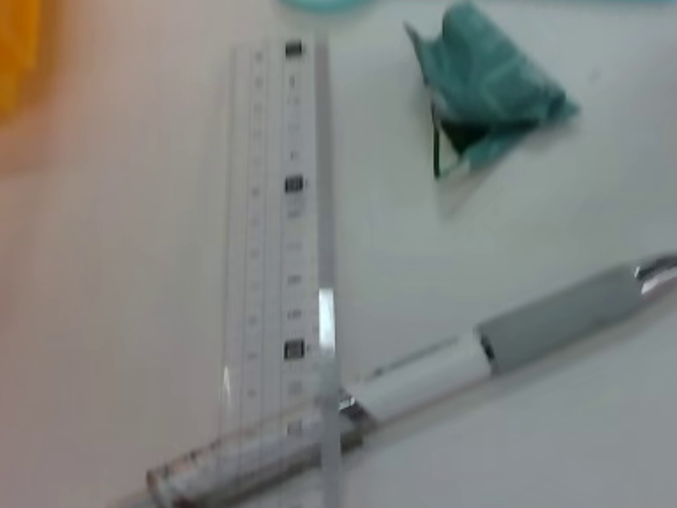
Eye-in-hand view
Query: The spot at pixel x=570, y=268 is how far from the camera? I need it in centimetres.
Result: Somewhere near 26.8 centimetres.
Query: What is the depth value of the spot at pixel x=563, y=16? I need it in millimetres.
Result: It's roughly 304 millimetres from the lens.
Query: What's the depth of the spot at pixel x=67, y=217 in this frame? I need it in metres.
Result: Looks like 0.304 metres.
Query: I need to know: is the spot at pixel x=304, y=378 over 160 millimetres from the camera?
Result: Yes.
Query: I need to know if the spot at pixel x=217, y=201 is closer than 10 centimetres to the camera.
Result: No.
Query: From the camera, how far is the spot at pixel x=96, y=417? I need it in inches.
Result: About 10.8 inches from the camera.
